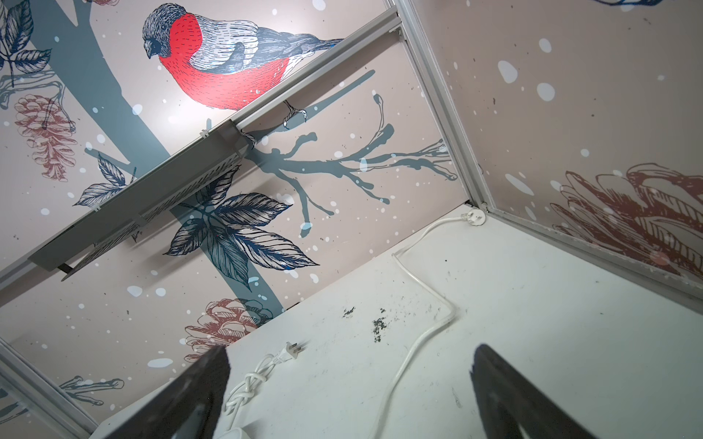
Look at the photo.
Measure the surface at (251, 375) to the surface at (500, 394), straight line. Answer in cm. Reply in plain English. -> 51.5 cm
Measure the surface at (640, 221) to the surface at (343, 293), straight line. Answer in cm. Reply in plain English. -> 46.8 cm
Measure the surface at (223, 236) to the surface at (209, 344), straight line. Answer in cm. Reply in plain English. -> 29.2 cm
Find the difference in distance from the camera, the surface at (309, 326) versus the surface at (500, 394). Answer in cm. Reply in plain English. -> by 44.2 cm
